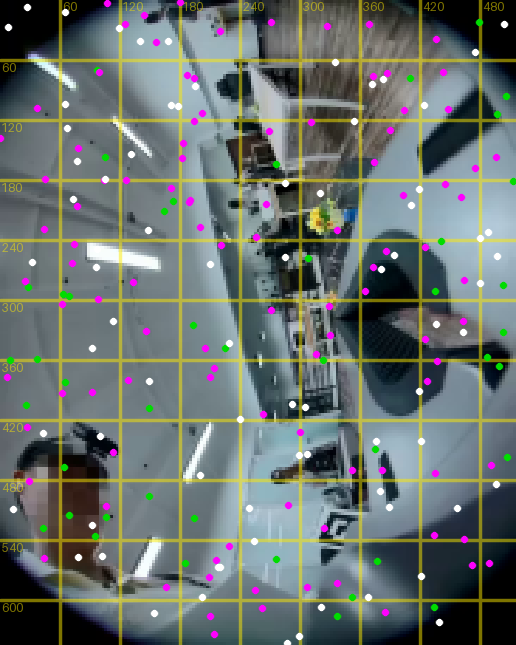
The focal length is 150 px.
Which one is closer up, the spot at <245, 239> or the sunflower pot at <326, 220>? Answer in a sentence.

Between the spot at <245, 239> and the sunflower pot at <326, 220>, the one that comes first in depth is the sunflower pot at <326, 220>.

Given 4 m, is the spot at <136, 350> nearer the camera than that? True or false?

true

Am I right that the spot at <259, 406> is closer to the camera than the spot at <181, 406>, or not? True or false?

false

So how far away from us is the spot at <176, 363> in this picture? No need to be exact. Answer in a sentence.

The z-distance from the camera to the spot at <176, 363> is 3.3 m.

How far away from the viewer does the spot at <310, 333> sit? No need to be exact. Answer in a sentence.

From the viewpoint of this photo, the spot at <310, 333> is 2.3 m away.

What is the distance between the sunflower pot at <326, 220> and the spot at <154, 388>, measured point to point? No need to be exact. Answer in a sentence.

The 3D distance between the sunflower pot at <326, 220> and the spot at <154, 388> comes to 3.6 m.

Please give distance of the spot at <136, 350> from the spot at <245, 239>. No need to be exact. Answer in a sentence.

The distance of the spot at <136, 350> from the spot at <245, 239> is about 4.7 m.

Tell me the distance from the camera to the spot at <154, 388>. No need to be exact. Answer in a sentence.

In camera coordinates, the spot at <154, 388> has a depth of 2.5 m.

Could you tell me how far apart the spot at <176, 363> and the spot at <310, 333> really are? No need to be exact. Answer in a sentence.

The spot at <176, 363> and the spot at <310, 333> are 3.1 m apart.

